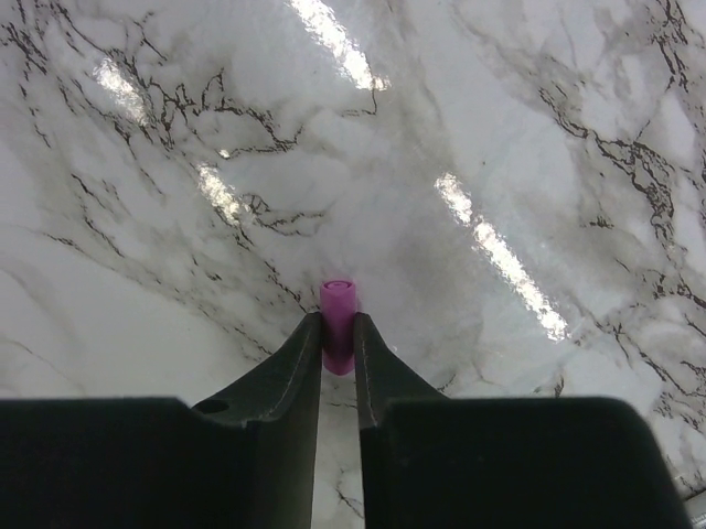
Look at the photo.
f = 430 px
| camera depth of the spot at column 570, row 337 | 156 millimeters. |
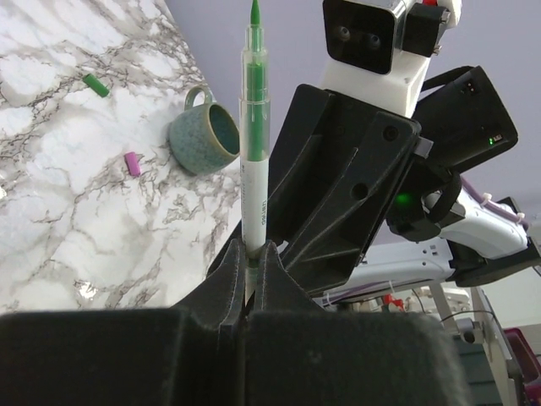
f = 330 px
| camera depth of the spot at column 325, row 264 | 197 millimeters. |
